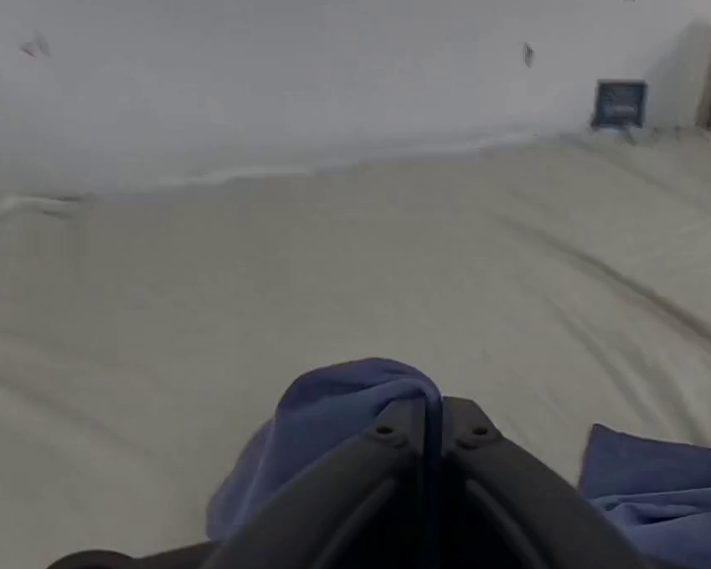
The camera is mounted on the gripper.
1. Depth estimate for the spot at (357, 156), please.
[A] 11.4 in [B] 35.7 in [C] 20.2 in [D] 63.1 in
[B]
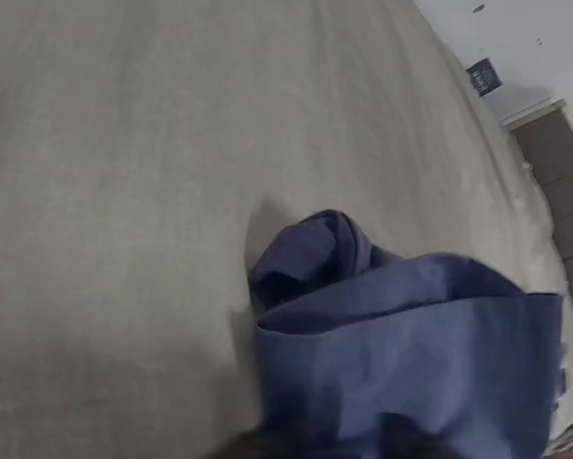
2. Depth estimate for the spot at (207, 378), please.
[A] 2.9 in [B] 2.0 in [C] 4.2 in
[C]
